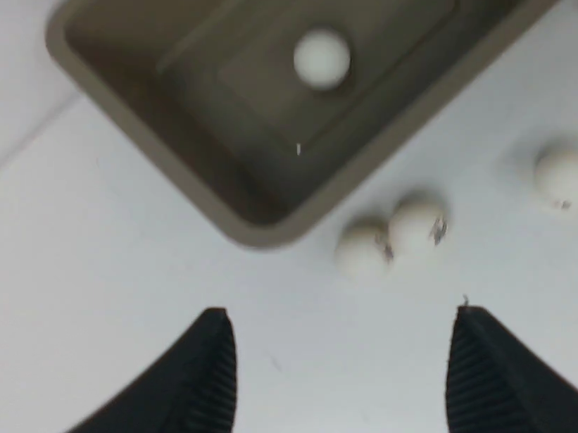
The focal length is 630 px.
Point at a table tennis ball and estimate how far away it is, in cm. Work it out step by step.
Location: (322, 49)
Opposite edges: (322, 28), (322, 90)
Span in pixels = 90 - 28 = 62 px
Actual span ~ 4.6 cm
Distance = focal length * actual span / span in pixels = 630 * 4.6 / 62 = 46.7 cm
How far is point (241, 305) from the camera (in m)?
0.458
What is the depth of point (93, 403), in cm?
45.8
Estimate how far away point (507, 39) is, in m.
0.386
